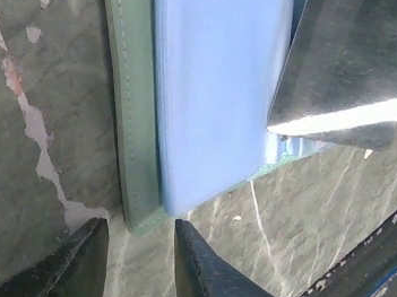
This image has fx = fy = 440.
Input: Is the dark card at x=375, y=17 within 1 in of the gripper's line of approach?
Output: No
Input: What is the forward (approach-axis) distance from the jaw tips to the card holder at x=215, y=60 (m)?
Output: Roughly 0.038 m
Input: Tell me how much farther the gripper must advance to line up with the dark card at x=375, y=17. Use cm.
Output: Roughly 6.3 cm
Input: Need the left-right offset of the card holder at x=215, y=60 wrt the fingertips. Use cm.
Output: Right 1.7 cm
